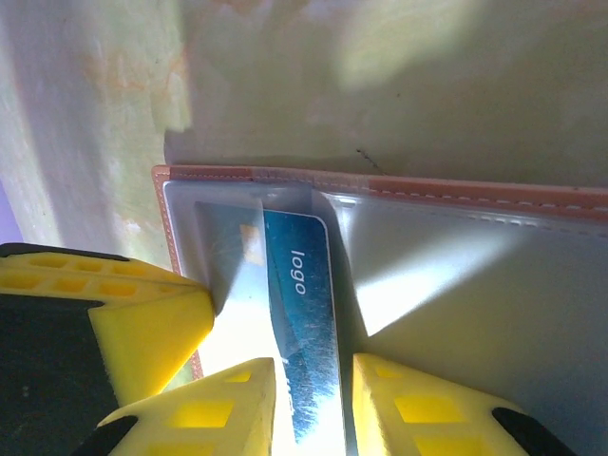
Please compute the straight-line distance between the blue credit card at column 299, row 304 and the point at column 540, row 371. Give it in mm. 55mm or so.
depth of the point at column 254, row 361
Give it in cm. Looks like 8.6cm.
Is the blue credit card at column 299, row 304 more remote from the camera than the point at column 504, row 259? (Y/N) Y.
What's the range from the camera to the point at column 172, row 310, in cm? Estimated at 11.0cm.
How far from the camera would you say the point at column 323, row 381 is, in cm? Estimated at 10.0cm.
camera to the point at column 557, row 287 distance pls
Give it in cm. Looks like 6.1cm.
